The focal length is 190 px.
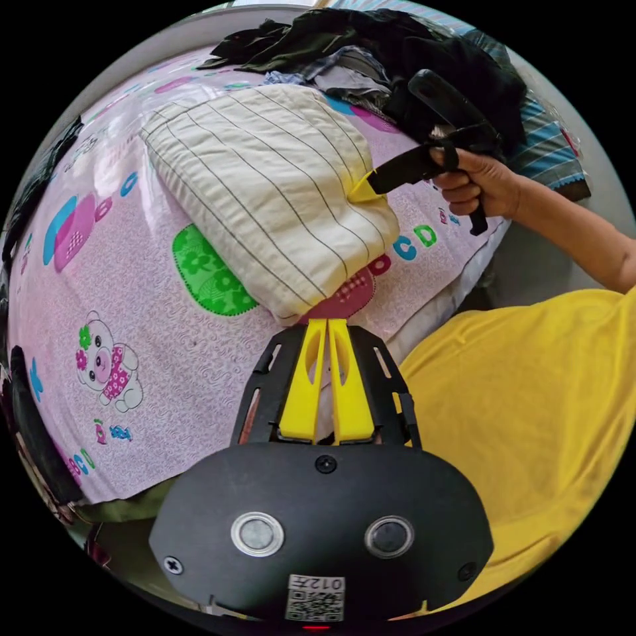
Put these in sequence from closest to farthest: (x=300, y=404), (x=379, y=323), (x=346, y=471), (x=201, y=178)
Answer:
1. (x=346, y=471)
2. (x=300, y=404)
3. (x=201, y=178)
4. (x=379, y=323)

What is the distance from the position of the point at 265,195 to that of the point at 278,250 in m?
0.04

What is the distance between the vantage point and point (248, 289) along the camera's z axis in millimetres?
141

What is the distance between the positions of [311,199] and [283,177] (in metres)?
0.03

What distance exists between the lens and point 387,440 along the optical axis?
5.8cm

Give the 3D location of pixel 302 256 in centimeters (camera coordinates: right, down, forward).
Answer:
(-1.2, -4.9, 13.2)

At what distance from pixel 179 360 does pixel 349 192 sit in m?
0.22

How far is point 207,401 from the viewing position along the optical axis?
0.15 m

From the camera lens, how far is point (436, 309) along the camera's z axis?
24.9 cm

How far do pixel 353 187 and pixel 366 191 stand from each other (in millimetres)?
13

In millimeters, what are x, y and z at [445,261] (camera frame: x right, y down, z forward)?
(202, -100, 249)

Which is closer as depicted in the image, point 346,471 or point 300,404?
point 346,471

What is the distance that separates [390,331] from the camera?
216 millimetres

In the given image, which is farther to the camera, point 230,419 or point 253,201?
point 230,419

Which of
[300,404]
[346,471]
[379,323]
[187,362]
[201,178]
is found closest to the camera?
[346,471]

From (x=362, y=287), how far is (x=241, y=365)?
0.15 m

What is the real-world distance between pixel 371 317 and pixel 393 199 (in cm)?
19.6

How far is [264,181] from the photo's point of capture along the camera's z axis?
0.11 meters

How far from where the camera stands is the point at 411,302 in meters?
0.23

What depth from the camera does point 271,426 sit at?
62 millimetres

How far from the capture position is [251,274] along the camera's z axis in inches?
5.13

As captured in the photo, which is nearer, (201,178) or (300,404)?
(300,404)

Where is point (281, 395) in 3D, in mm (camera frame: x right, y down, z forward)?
(-16, 30, 73)
